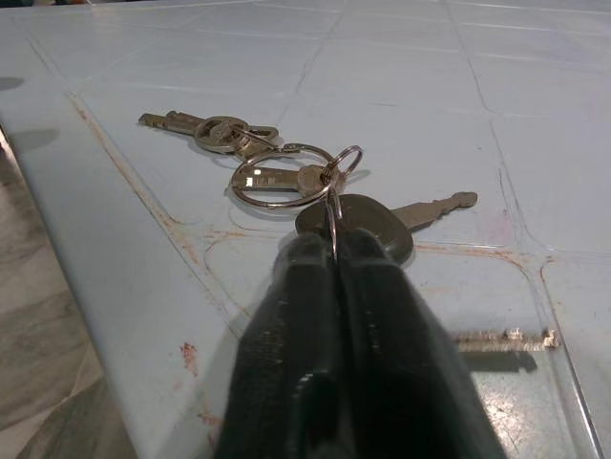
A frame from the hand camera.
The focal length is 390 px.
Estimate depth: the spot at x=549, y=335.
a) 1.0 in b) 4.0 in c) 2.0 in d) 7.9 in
b) 4.0 in
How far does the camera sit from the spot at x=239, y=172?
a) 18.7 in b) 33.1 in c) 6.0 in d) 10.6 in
c) 6.0 in
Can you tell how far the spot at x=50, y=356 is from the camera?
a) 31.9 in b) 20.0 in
a) 31.9 in
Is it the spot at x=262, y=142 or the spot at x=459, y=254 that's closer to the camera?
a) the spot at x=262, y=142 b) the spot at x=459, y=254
b) the spot at x=459, y=254
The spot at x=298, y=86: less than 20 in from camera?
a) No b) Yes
b) Yes
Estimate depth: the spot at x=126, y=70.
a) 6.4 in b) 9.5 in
b) 9.5 in
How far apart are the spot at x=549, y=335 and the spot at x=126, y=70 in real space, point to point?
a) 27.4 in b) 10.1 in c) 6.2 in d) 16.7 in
b) 10.1 in
